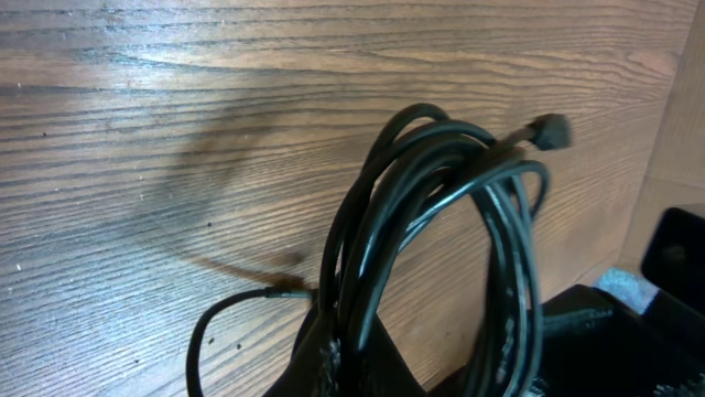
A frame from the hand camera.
front-most of the spot at pixel (440, 243), the spot at pixel (231, 73) - The spot at pixel (231, 73)
the spot at pixel (282, 212) camera distance - 223 mm
camera depth of the spot at pixel (186, 176) - 181 mm
the spot at pixel (669, 54) distance from viewpoint - 582 mm
